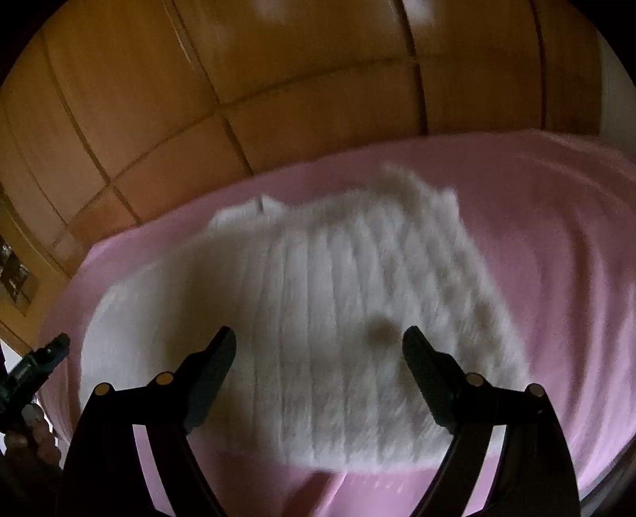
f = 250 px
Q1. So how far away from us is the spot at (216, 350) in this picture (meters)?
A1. It's 0.095 m away.

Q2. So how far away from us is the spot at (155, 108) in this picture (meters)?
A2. It's 0.320 m away.

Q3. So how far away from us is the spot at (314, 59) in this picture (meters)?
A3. It's 0.302 m away.

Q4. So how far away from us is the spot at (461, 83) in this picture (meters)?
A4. It's 0.306 m away.

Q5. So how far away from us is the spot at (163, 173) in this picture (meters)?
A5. It's 0.425 m away.

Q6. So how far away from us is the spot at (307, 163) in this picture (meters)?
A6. It's 0.423 m away.

